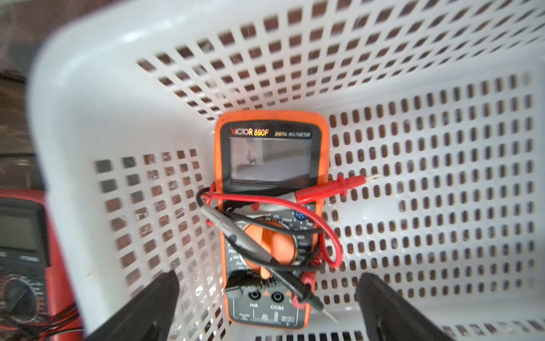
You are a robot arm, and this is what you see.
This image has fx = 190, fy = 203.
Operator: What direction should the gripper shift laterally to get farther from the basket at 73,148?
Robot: right
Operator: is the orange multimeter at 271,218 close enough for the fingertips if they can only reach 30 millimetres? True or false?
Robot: False
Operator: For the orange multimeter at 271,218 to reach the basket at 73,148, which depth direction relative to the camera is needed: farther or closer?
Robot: closer
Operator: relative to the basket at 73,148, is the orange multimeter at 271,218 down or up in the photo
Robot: down
